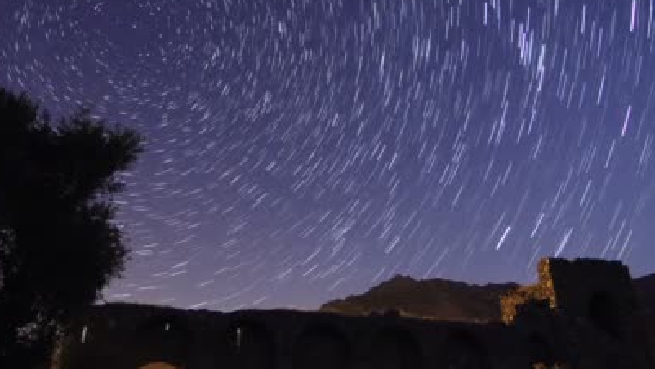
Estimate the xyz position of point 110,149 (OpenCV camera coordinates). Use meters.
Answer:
(-5.67, -0.91, 15.40)

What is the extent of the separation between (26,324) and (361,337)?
19356mm

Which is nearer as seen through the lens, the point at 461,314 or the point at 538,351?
the point at 538,351

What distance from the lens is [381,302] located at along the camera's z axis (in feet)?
222

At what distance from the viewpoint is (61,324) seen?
46.8ft

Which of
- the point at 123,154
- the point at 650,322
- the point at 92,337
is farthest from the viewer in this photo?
the point at 650,322

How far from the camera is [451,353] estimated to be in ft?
108

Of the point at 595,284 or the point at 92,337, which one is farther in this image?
the point at 595,284

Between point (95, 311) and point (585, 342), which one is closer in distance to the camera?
point (95, 311)

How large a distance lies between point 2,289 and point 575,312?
3051 centimetres

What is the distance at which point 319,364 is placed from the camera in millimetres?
29938

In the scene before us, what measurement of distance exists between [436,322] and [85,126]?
2227cm

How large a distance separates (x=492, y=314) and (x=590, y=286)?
31.8m

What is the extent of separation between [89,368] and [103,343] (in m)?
7.53

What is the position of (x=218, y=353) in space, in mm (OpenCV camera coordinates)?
(-5063, 7775, 27569)

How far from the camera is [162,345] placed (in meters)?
26.8

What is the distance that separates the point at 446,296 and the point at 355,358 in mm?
41316

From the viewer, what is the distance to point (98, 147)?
599 inches

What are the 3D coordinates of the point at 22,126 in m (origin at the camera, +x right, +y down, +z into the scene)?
(-7.31, -1.38, 13.99)

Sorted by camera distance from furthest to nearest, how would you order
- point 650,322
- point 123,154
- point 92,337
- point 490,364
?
point 650,322 > point 490,364 > point 92,337 > point 123,154

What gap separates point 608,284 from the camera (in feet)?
118

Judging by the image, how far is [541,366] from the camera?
112 ft

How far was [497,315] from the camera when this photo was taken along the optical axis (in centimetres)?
6578
